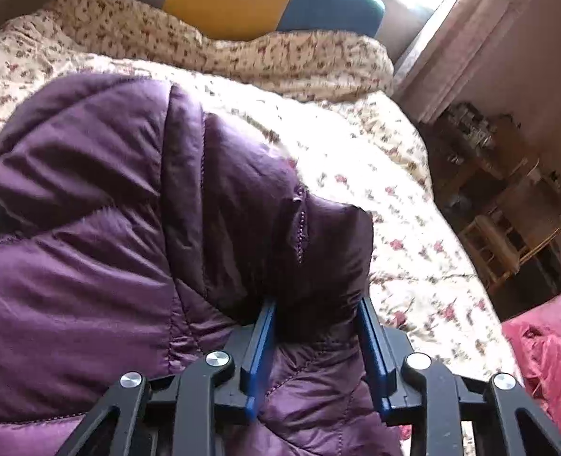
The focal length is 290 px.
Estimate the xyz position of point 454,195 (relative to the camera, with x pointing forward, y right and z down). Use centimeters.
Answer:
(134.2, 91.2, -17.9)

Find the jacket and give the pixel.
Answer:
(94,221)

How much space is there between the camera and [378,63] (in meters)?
0.887

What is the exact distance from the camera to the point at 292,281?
0.109 m

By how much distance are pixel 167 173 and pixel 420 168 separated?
0.755m

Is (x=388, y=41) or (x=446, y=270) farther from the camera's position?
(x=388, y=41)

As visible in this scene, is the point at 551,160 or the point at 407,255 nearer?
the point at 407,255

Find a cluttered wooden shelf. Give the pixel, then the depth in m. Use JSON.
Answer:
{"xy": [497, 201], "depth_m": 1.211}

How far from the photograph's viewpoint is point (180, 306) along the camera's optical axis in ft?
0.360

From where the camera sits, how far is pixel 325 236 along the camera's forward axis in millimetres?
107

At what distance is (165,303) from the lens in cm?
10.7

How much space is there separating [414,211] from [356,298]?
0.378 meters

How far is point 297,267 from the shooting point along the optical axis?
0.354 ft

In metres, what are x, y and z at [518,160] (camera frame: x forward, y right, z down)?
(1.246, 1.359, -0.410)

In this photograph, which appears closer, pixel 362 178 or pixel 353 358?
pixel 353 358

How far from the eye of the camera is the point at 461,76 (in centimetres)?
104.7

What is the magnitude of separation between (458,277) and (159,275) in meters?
0.412

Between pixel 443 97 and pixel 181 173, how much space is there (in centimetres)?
140.0

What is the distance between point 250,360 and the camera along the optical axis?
0.077m
